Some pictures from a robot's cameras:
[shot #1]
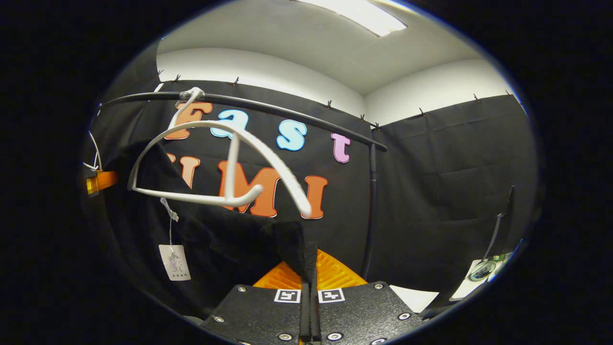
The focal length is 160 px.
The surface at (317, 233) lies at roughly 97.7 cm from the camera.
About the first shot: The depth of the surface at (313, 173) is 103.8 cm.
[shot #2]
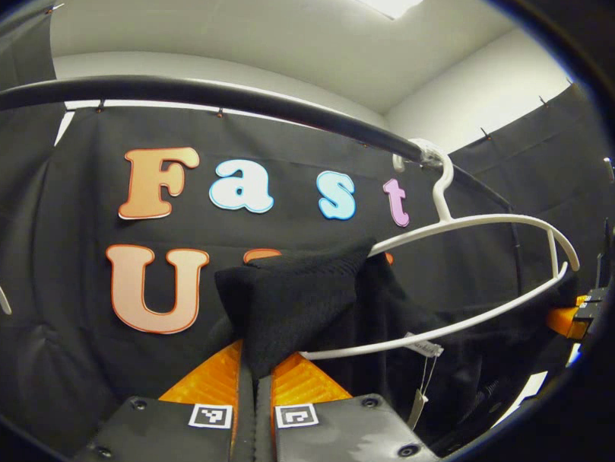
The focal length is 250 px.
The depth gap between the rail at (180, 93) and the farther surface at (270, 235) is 65.9 cm.
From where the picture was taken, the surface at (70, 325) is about 39.3 cm away.
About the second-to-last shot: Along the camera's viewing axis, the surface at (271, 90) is 103.6 cm out.
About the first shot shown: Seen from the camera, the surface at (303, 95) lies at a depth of 172.9 cm.
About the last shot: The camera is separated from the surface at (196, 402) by 6.5 cm.
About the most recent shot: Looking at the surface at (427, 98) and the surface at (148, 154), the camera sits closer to the surface at (148, 154).
